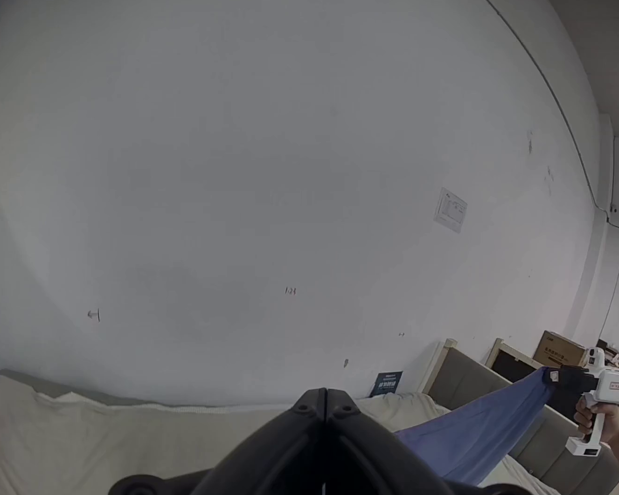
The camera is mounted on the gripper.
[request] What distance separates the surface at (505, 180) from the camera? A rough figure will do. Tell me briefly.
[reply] Along the camera's viewing axis, the surface at (505, 180) is 128 centimetres out.
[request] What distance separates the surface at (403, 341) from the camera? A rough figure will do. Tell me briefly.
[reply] Along the camera's viewing axis, the surface at (403, 341) is 116 centimetres out.
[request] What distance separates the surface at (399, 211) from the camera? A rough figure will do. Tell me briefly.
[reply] Along the camera's viewing axis, the surface at (399, 211) is 100 centimetres out.
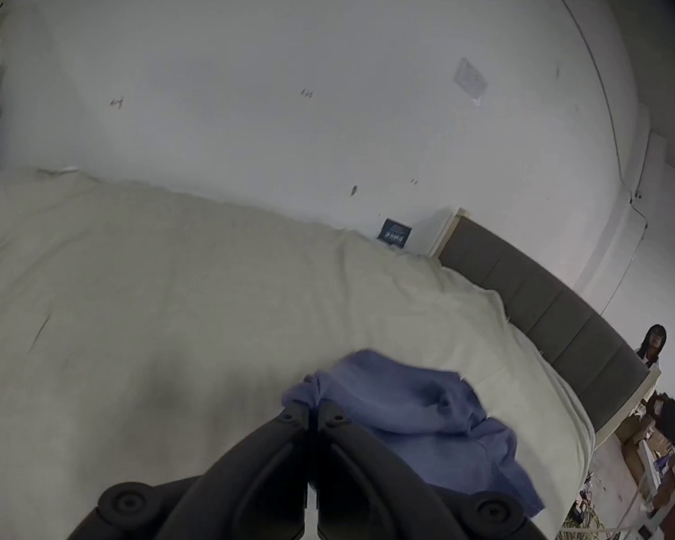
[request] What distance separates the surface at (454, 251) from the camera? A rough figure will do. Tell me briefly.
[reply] Along the camera's viewing axis, the surface at (454, 251) is 123 centimetres out.
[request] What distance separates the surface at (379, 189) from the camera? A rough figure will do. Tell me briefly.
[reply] Along the camera's viewing axis, the surface at (379, 189) is 110 centimetres out.
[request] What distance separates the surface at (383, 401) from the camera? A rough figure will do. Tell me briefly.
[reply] Along the camera's viewing axis, the surface at (383, 401) is 31 centimetres out.
